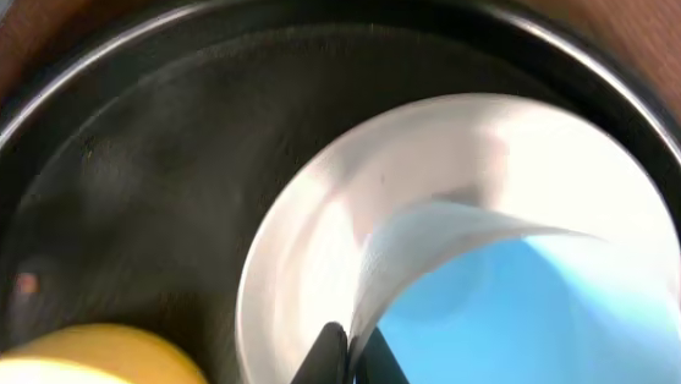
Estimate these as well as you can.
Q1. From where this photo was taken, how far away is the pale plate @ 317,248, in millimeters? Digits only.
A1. 175

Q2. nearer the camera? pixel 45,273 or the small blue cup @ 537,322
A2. small blue cup @ 537,322

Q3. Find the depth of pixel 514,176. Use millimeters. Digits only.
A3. 168

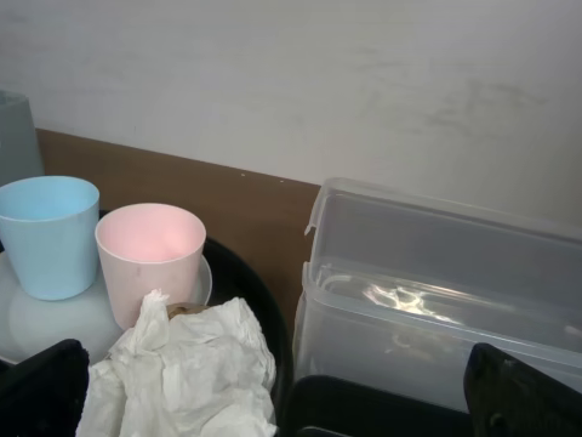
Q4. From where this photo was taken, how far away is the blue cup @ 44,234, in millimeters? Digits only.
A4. 284

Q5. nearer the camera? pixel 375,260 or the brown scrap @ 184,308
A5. brown scrap @ 184,308

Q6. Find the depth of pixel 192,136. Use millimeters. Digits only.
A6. 626

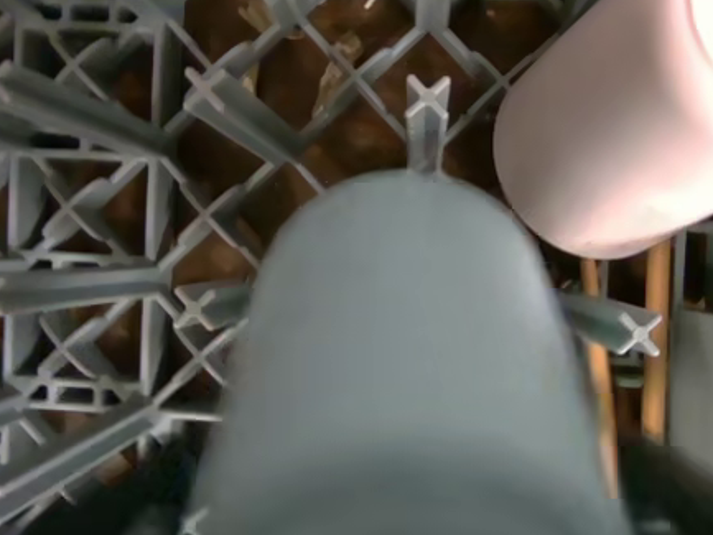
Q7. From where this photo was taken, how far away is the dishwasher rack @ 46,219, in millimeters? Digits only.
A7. 230

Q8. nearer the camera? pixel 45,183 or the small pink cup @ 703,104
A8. small pink cup @ 703,104

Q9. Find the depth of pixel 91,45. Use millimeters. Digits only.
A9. 216

